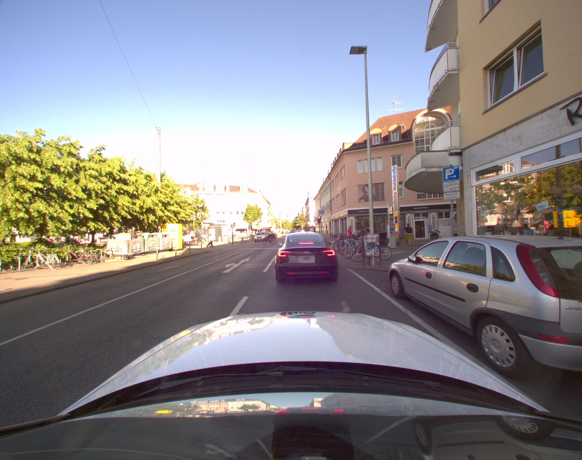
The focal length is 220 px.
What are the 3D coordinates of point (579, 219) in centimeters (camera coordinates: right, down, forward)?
(702, -23, 538)

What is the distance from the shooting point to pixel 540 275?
6.99 feet

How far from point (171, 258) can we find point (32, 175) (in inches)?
283

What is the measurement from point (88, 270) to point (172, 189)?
12.0m

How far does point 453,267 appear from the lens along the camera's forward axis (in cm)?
311

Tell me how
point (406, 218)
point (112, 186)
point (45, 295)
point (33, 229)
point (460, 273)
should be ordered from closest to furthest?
point (460, 273)
point (45, 295)
point (33, 229)
point (112, 186)
point (406, 218)

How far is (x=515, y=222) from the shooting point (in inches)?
270

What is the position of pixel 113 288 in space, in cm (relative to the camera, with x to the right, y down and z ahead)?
(-547, 177, 655)

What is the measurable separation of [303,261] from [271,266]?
401 centimetres

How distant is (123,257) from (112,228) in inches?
141

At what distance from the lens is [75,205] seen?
1181 cm

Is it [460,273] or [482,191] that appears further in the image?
[482,191]

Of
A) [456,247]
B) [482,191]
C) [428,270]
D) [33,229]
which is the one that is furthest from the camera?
[33,229]

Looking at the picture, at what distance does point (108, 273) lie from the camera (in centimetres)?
941

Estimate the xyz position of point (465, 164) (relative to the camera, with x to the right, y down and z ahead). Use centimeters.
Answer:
(659, -245, 844)

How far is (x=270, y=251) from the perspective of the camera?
1606 cm

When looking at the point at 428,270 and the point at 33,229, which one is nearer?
the point at 428,270

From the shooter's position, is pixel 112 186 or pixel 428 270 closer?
pixel 428 270

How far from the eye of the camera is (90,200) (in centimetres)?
1212

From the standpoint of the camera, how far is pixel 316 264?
19.1 ft

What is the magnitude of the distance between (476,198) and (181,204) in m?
22.5

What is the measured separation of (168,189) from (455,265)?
22.2 metres

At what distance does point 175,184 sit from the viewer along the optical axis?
874 inches
